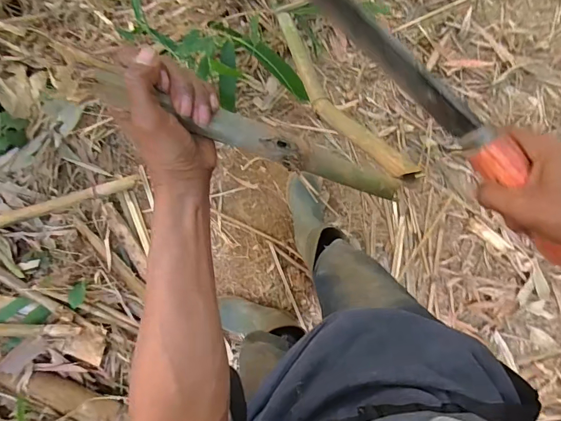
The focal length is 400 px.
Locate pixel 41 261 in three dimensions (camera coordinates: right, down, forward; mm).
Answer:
(-687, 145, 1165)

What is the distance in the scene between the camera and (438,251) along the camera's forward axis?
1.24m

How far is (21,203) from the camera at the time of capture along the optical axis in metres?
1.21

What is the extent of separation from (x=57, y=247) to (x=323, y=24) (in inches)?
46.31

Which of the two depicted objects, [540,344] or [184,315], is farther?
[540,344]

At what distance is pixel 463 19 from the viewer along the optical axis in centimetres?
151.4

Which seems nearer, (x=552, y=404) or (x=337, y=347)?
(x=337, y=347)

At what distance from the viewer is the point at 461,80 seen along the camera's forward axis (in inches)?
56.75

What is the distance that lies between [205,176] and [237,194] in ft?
2.90

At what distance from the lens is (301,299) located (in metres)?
1.19

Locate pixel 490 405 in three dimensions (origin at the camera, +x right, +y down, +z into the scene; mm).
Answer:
(184, 170, 349)

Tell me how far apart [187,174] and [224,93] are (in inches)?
32.23

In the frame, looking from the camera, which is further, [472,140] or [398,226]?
[398,226]

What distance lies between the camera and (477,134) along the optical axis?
0.31 meters

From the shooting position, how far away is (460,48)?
1.48 metres

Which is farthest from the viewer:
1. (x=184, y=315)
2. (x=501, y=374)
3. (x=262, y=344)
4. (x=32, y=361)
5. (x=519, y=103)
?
(x=519, y=103)

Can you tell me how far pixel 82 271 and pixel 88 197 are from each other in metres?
0.22

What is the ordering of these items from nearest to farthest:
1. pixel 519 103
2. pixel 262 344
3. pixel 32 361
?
pixel 262 344 < pixel 32 361 < pixel 519 103

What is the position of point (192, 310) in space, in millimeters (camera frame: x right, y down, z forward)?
(-66, 75, 305)

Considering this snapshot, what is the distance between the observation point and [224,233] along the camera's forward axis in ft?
4.00

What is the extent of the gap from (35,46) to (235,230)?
944mm

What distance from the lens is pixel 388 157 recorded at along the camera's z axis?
53.1 centimetres

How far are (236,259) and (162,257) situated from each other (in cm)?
90.9
